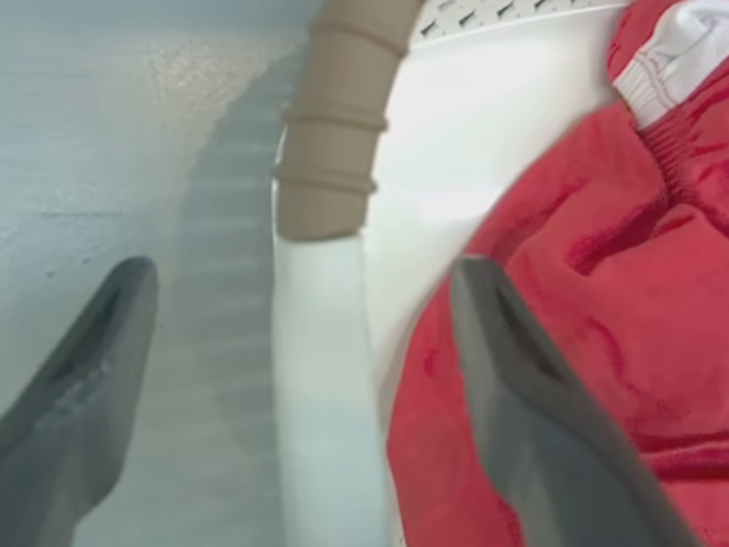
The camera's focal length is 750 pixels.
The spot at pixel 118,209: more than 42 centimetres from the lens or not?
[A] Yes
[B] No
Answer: B
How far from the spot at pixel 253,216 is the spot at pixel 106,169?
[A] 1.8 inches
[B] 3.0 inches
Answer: A
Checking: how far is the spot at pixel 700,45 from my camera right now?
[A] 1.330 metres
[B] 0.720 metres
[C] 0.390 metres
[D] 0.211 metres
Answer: D
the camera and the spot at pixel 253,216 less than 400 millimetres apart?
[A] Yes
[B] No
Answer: A
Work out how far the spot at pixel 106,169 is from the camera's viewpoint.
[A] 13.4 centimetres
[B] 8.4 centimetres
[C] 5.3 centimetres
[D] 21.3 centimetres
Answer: D
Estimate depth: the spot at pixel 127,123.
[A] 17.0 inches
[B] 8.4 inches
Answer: B
